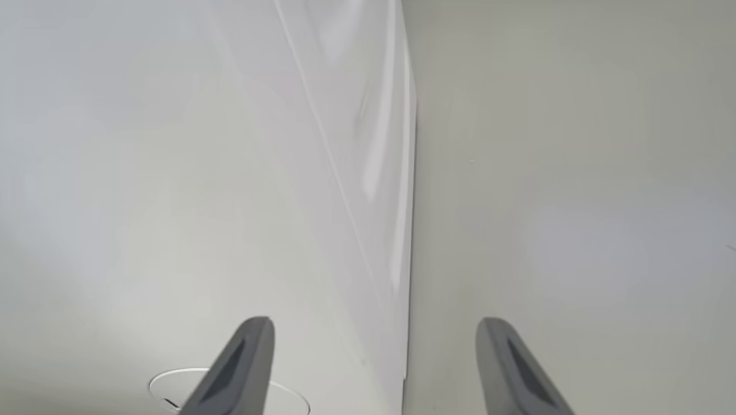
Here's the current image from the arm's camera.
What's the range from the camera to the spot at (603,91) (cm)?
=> approximately 55.8 cm
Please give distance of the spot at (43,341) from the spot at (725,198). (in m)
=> approximately 0.510 m
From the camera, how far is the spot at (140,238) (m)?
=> approximately 0.191 m
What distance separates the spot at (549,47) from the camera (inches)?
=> approximately 24.9 in
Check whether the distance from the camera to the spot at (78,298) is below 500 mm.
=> yes
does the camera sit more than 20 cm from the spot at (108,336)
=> yes
